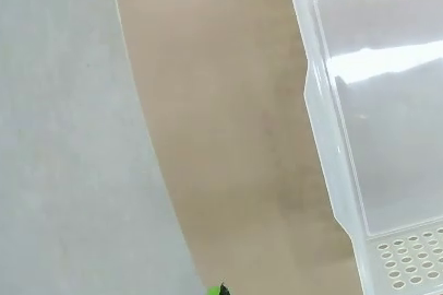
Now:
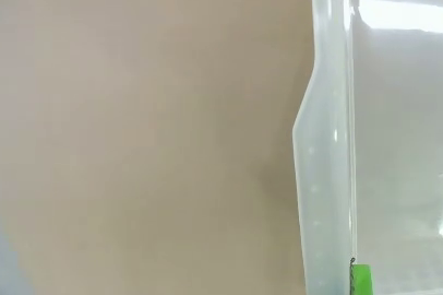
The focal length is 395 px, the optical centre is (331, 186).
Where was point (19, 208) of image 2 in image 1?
[238, 238]
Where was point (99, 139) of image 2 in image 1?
[369, 139]
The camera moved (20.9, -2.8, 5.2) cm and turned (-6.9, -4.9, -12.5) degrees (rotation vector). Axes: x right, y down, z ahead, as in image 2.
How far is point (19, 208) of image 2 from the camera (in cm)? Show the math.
Same point in image 1: (238, 238)
Lens distortion: too large to triangulate
Depth ≈ 25.4 cm
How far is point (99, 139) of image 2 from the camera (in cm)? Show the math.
Same point in image 1: (369, 139)
Lens distortion: too large to triangulate
Depth ≈ 22.1 cm
